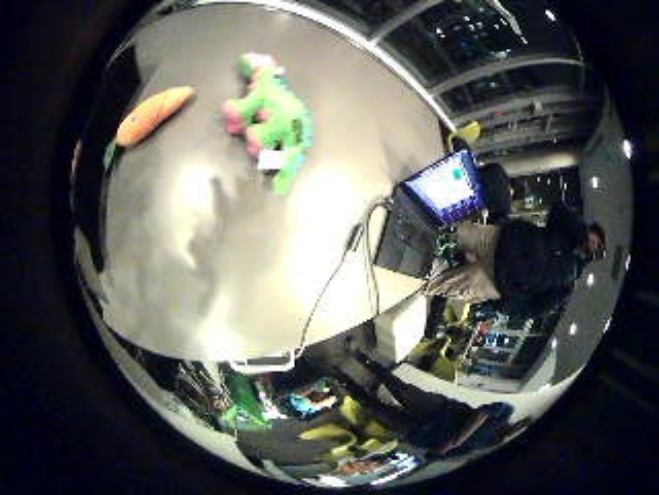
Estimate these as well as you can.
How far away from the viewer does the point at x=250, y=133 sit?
around 185 mm
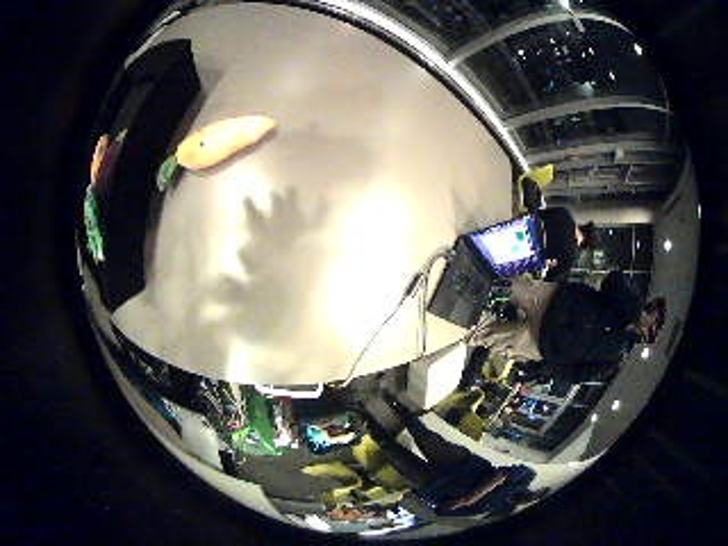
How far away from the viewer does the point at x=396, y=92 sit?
around 392 mm
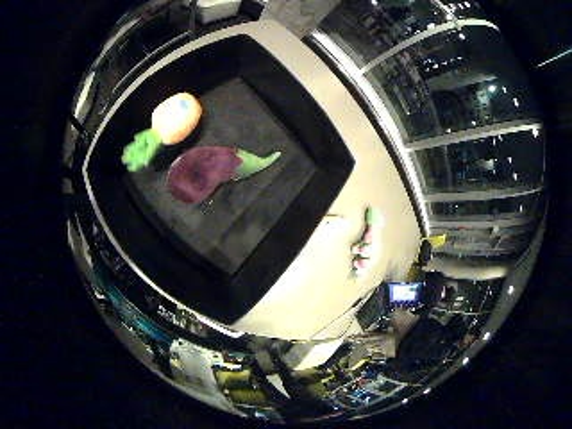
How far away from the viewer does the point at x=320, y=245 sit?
around 386 mm
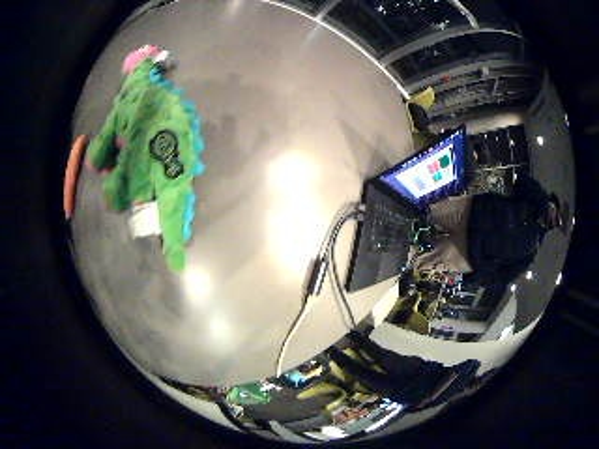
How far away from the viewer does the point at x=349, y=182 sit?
around 289 mm
